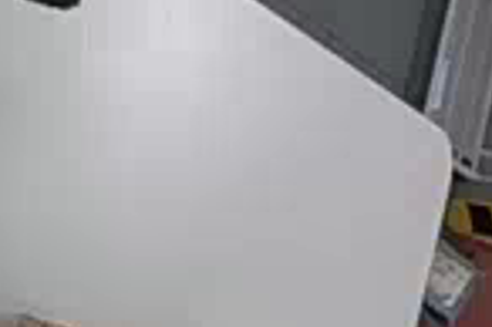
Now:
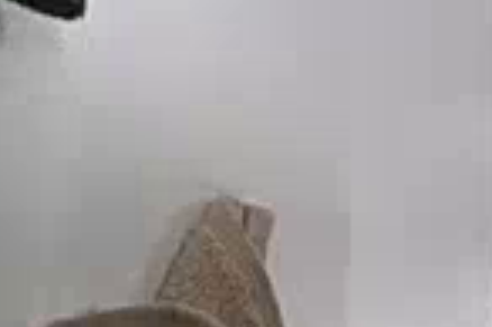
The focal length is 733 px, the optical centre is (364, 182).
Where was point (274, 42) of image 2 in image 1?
[125, 189]
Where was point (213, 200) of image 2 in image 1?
[16, 314]
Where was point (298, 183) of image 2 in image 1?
[127, 310]
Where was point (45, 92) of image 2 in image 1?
out of view
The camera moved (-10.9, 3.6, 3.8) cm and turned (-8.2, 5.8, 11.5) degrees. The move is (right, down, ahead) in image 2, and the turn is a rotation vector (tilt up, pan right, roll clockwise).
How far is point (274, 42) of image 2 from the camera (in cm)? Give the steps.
Same point in image 1: (125, 189)
Lens distortion: small
Corrected for the turn = (125, 189) rotated by (8.2, -5.8, -11.5) degrees = (35, 140)
Parallax in x = 35 - 274 = -239 px
Pixels from centre = 35 - 364 = -329 px
Depth = (focal length * move right - pixels from centre * move ahead) / parallax = (733 * (-10.9) - (-329) * 3.8) / (-239) = (-7989.7 - (-1250.2)) / (-239) = -6739.5 / (-239) = 28.2 cm
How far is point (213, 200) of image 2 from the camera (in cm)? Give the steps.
Same point in image 1: (16, 314)
Lens distortion: small
Corrected for the turn = (16, 314) rotated by (8.2, -5.8, -11.5) degrees = (-46, 288)
Parallax in x = -46 - 213 = -259 px
Pixels from centre = -46 - 364 = -410 px
Depth = (focal length * move right - pixels from centre * move ahead) / parallax = (733 * (-10.9) - (-410) * 3.8) / (-259) = (-7989.7 - (-1558)) / (-259) = -6431.7 / (-259) = 24.8 cm
